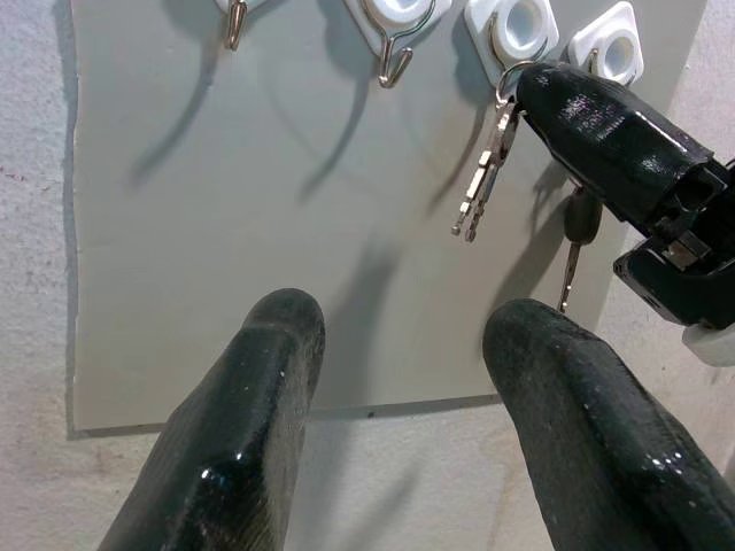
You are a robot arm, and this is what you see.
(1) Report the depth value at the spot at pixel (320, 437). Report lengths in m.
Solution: Approx. 0.247 m.
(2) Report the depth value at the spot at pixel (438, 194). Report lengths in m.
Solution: Approx. 0.225 m.
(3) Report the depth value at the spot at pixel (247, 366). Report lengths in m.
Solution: Approx. 0.068 m.
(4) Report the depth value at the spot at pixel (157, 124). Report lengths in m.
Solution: Approx. 0.168 m.
